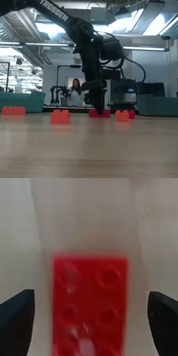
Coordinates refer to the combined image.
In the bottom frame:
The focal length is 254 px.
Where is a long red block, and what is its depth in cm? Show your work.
Location: (89, 322)
Endpoints: (52, 325), (124, 326)
Size in the image = √((124 − 52)² + (326 − 325)²) = 72 px
Real size ≈ 2.9 cm
Distance from the camera = focal length × real size / size in the image = 254 × 2.9 / 72 = 10.2 cm
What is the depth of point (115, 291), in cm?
9.8
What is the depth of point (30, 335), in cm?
9.9
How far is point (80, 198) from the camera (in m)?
0.120
